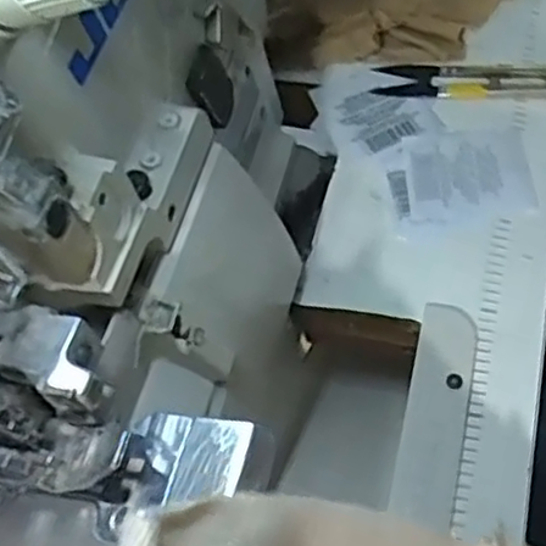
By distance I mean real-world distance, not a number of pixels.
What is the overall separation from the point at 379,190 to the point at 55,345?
205 mm

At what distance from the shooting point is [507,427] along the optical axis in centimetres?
30.5

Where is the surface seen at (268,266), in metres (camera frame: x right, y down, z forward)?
(-0.001, -0.003, 0.330)

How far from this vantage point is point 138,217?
9.62 inches

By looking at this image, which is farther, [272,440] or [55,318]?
[272,440]

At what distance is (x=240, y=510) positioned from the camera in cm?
19.7

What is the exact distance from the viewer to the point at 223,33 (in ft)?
1.022

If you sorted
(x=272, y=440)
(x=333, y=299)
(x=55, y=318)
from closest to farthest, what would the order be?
(x=55, y=318) < (x=333, y=299) < (x=272, y=440)

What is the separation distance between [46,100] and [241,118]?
0.138 metres

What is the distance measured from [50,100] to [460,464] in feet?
0.639

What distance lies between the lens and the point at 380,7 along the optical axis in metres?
0.426

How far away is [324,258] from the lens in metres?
0.361

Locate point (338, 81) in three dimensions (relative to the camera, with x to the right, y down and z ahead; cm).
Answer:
(3.5, -10.2, 41.8)

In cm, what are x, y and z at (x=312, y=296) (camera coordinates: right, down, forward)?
(1.8, 1.1, 35.1)

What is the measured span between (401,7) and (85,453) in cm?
30.8

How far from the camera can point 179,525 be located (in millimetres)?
190

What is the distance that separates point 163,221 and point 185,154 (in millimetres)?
28

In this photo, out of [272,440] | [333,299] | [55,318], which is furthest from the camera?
[272,440]

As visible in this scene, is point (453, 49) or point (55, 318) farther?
point (453, 49)

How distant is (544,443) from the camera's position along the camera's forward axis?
46.0 centimetres

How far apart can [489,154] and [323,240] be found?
9.4 centimetres

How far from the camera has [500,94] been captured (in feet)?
1.303
